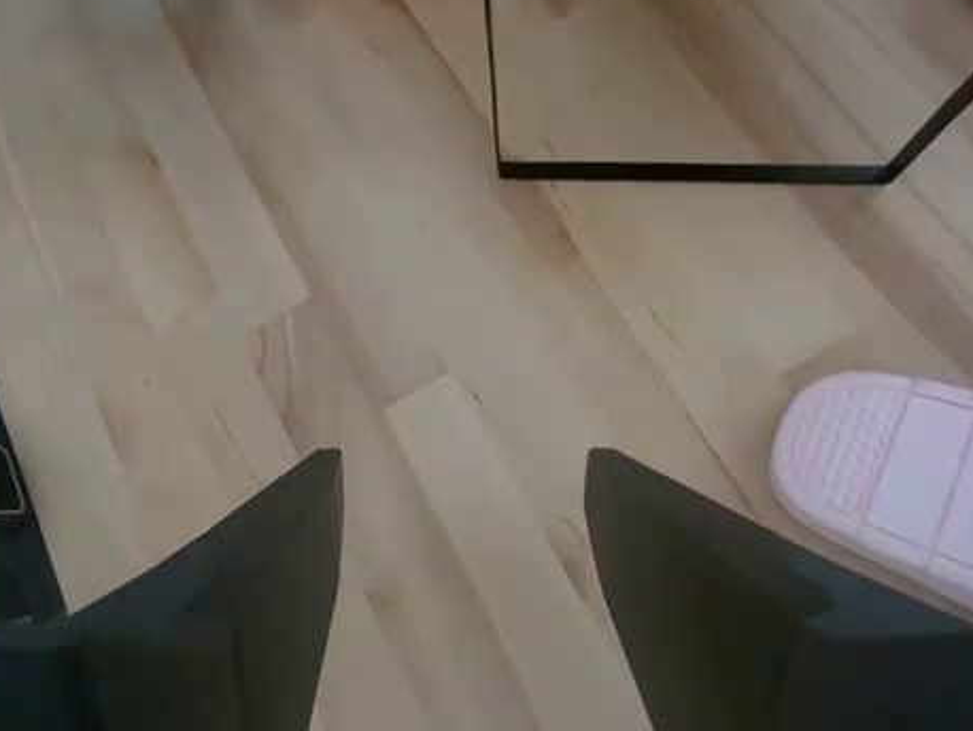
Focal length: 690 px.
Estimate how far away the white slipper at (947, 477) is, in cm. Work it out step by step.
Physical size ≈ 8.3 cm
Endpoints: (919, 579), (972, 391)
Size in the image = √((972 − 919)² + (579 − 391)²) = 195 px
Depth = focal length × physical size / size in the image = 690 × 8.3 / 195 = 29.4 cm
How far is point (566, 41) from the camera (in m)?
0.412
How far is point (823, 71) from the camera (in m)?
0.379
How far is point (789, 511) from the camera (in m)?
0.307
